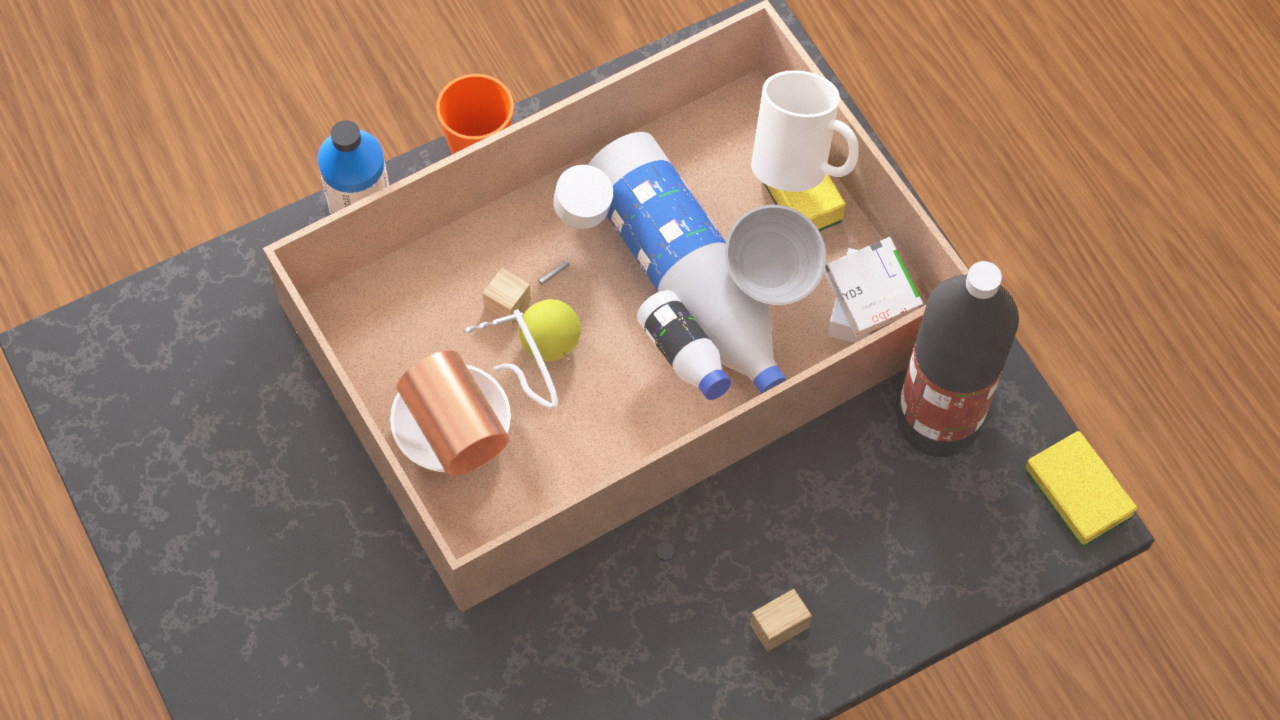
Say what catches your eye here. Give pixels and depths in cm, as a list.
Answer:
- bottle [351,165]: 221.2 cm

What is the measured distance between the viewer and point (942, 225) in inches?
127.78

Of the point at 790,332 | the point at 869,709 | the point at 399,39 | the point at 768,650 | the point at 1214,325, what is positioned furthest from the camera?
the point at 399,39

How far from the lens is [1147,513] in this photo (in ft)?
9.990

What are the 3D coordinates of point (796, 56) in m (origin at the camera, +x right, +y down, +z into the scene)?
(0.166, -0.322, 2.295)

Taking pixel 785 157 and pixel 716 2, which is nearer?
pixel 785 157

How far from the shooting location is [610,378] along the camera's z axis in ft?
7.370

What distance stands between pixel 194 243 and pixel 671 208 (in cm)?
120.7

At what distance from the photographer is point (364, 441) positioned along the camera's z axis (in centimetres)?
218.5

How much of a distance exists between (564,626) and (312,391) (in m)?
0.368

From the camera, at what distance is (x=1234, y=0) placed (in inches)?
135.03

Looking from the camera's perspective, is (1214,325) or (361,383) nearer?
(361,383)

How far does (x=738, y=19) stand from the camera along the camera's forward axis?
230.3cm

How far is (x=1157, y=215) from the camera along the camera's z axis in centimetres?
325.7

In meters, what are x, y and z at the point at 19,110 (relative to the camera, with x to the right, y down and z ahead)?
(-0.953, -0.383, 3.320)

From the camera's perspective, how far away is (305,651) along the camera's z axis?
6.946 feet

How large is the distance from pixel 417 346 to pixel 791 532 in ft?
1.434

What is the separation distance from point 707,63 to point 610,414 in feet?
1.339
